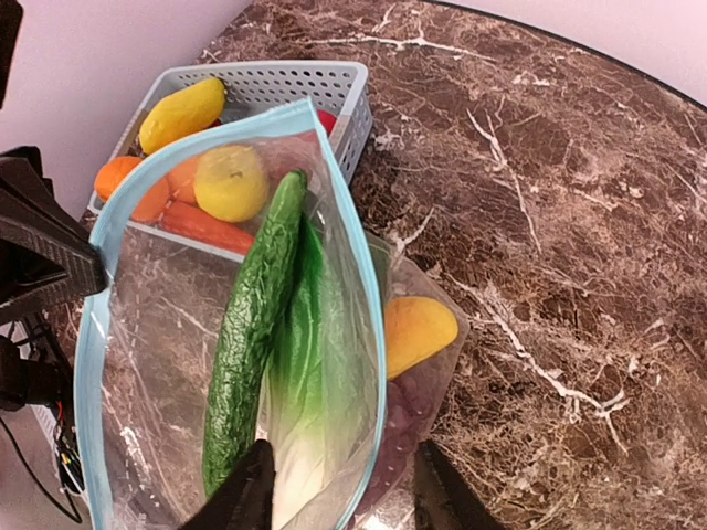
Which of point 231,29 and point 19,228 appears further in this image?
point 231,29

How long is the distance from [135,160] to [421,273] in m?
0.301

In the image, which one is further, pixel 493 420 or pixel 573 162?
pixel 573 162

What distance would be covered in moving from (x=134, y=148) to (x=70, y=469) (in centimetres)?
44.7

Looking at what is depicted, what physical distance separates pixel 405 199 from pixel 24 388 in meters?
0.517

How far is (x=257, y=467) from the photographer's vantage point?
76 millimetres

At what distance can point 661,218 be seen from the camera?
27.3 cm

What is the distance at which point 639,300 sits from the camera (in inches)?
10.31

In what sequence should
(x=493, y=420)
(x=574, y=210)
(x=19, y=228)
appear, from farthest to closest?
(x=574, y=210) > (x=493, y=420) > (x=19, y=228)

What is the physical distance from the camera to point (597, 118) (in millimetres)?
319

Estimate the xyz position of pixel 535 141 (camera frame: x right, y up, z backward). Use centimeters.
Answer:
(19.2, 12.4, -33.2)

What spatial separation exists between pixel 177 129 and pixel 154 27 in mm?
290

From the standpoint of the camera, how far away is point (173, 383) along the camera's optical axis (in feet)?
1.206

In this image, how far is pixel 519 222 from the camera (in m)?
0.316

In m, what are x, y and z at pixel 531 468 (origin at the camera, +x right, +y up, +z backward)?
(0.153, -0.165, -0.252)

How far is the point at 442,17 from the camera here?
417mm

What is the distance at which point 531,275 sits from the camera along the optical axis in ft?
0.982
